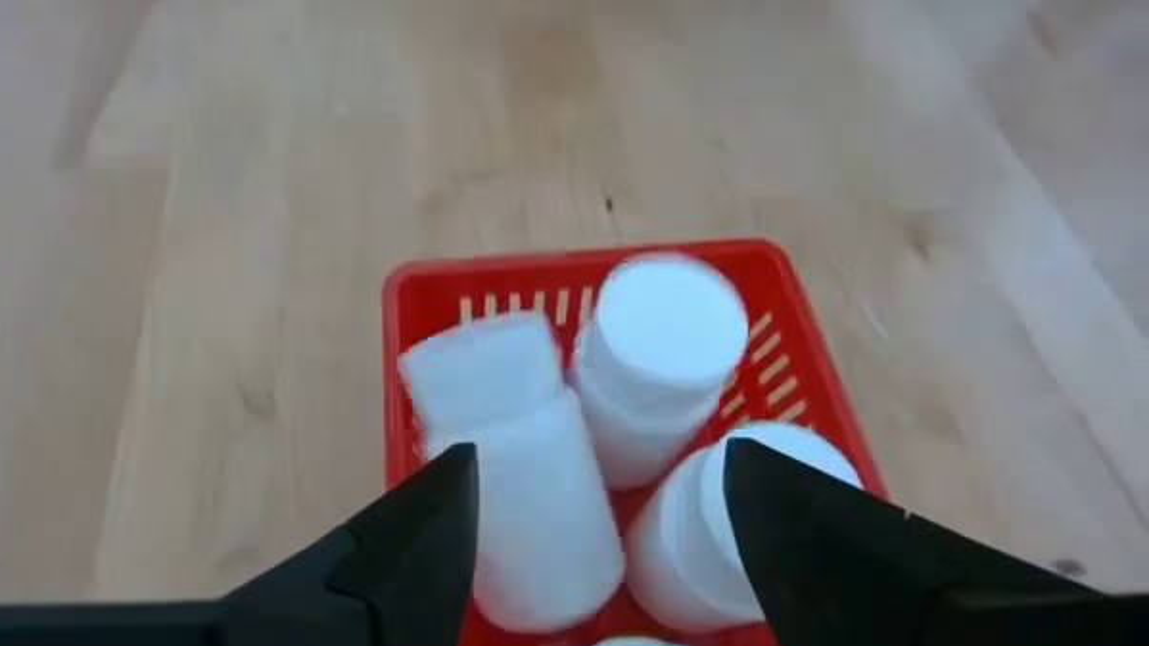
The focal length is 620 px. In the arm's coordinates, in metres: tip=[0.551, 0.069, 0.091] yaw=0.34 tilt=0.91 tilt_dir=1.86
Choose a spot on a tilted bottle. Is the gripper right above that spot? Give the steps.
Tilted bottle: pixel (518, 476)
Spot straight below the gripper: (582, 501)
Offset right in the image ≈ -0.014 m
Offset up in the image ≈ 0.003 m
Image right, in the arm's axes = (cos(yaw), sin(yaw)) = (cos(0.34), sin(0.34)) = (0.943, 0.333)
Image up, in the arm's axes = (-sin(yaw), cos(yaw)) = (-0.333, 0.943)
Move = offset right · image right + offset up · image up = -0.014 · (0.943, 0.333) + 0.003 · (-0.333, 0.943) = (-0.014, -0.002) m
Target = tip + move = (0.551, 0.069) + (-0.014, -0.002) = (0.537, 0.067) m
Distance to move = √((-0.014)² + (-0.002)²) = 0.014 m
Lined up (within 0.02 m)? 0.014 < 0.02, so yes
